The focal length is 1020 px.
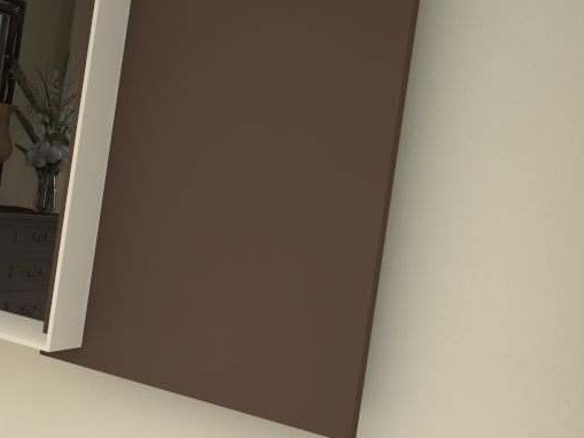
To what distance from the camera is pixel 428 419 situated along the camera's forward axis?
2525 mm

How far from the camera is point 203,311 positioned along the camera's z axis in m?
2.68

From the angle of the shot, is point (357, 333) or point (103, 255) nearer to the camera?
point (357, 333)

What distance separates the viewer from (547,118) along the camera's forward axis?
7.93ft

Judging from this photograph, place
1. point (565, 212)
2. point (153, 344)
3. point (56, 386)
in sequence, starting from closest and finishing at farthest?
point (565, 212)
point (153, 344)
point (56, 386)

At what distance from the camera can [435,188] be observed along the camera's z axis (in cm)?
254

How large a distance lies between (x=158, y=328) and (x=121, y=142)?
0.53m

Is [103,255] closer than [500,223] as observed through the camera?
No

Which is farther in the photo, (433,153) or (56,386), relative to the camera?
(56,386)

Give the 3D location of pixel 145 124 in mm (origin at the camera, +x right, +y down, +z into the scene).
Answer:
(-407, -263, 2790)

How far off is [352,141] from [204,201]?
448 millimetres

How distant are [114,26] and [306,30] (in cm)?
58

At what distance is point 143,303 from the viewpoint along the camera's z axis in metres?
2.77

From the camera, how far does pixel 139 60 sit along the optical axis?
281 centimetres

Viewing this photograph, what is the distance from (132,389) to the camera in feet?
9.62

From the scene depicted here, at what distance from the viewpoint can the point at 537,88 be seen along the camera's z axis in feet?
7.97

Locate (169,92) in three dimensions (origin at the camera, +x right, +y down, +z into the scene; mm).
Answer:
(-337, -348, 2759)

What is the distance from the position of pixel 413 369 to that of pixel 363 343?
166 mm

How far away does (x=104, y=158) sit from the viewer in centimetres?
283

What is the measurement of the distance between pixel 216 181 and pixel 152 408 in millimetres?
706

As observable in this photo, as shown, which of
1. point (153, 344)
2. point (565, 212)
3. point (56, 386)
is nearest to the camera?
point (565, 212)

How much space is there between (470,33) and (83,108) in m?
1.04

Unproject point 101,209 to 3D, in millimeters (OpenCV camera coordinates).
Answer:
(-540, -27, 2849)
